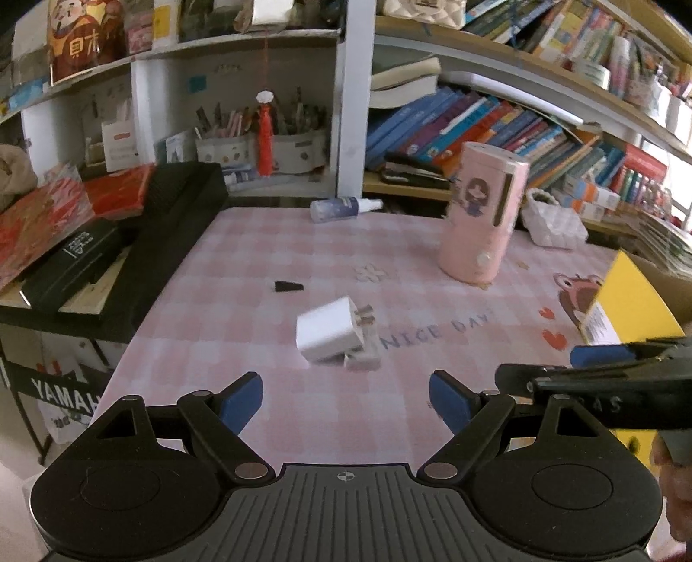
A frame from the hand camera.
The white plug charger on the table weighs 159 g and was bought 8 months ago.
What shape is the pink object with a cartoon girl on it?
Roughly cylindrical
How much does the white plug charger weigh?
159 g
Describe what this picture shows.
A black gripper reaches toward a pink checked table with a white plug charger on it, with shelves of books and stationery behind.
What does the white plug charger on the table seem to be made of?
Plastic
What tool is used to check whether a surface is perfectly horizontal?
A spirit level
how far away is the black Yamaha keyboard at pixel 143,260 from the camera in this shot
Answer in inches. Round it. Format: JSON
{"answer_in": 13}
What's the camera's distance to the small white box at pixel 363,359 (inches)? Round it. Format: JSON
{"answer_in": 11}
